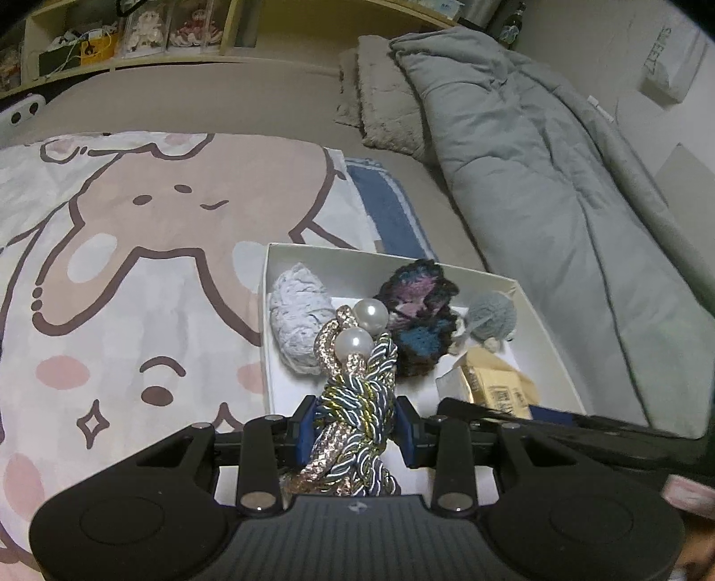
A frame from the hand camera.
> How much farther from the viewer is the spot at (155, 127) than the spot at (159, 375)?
Approximately 18.6 centimetres.
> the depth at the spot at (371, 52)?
Approximately 57.9 centimetres.
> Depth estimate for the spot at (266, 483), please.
Approximately 6.8 centimetres.
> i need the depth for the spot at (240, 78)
Approximately 59.3 centimetres.
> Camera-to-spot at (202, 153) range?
Approximately 35.8 centimetres.
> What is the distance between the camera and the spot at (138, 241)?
Approximately 26.0 centimetres.
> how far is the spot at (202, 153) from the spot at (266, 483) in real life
Approximately 43.0 centimetres.
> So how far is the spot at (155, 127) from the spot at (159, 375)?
Approximately 44.2 centimetres.
